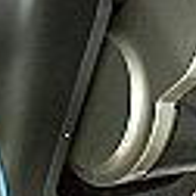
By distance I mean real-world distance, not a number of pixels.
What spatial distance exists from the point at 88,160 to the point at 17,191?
2.73 inches

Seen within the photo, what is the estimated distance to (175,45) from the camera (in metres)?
0.165

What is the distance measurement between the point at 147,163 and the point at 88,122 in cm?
5.2

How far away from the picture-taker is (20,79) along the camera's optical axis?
0.206 m

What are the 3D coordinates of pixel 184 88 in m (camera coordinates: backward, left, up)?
(-0.166, -0.052, 0.005)

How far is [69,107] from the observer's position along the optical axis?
0.662 feet

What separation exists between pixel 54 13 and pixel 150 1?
0.215 feet

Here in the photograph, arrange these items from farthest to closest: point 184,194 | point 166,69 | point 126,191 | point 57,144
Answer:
point 184,194
point 126,191
point 57,144
point 166,69

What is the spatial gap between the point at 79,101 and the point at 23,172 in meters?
0.075

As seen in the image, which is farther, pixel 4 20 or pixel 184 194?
pixel 184 194

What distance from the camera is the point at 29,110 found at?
21.2 centimetres

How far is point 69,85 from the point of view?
0.200m

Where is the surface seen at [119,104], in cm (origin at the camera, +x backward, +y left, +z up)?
(-18.5, -1.4, -0.4)

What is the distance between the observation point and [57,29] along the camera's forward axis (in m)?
0.198

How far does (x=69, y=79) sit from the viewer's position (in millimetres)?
200

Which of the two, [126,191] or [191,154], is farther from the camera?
[126,191]

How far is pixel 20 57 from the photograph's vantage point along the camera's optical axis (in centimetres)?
20.2

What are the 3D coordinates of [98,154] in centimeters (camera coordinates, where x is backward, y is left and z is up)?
(-19.7, 0.0, -4.0)

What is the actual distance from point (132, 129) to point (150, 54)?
4.8 centimetres

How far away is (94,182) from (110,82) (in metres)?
0.076

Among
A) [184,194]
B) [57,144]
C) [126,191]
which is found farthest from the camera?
[184,194]

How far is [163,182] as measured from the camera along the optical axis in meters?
0.319
